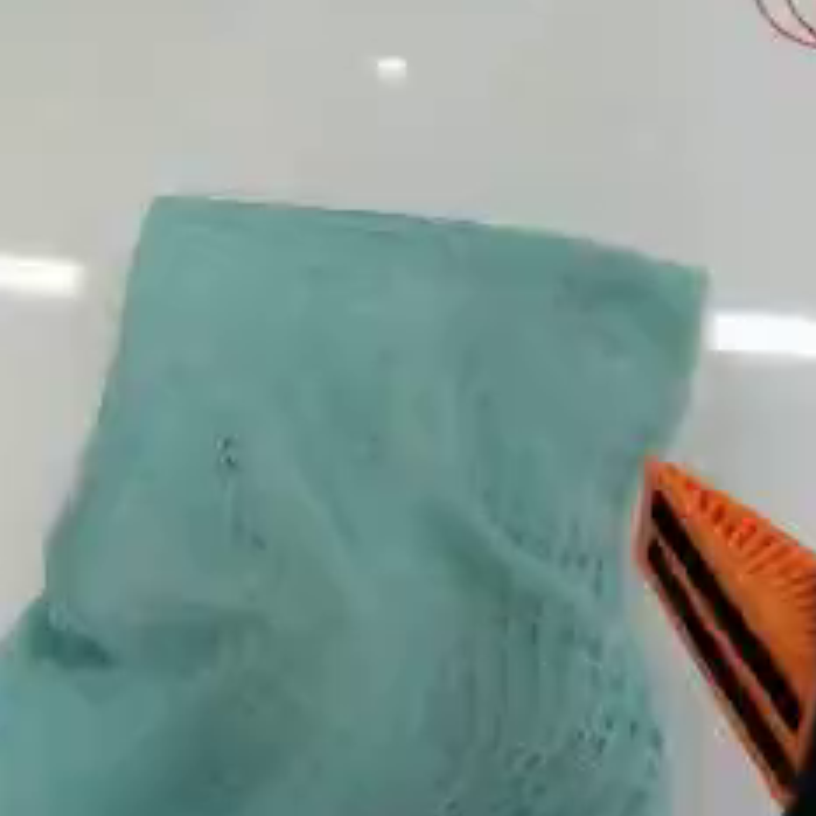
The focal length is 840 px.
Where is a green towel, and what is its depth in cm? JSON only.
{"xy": [292, 807], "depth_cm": 20.3}
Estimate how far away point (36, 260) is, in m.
0.302
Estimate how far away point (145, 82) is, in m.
0.331
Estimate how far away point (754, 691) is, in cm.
13.4
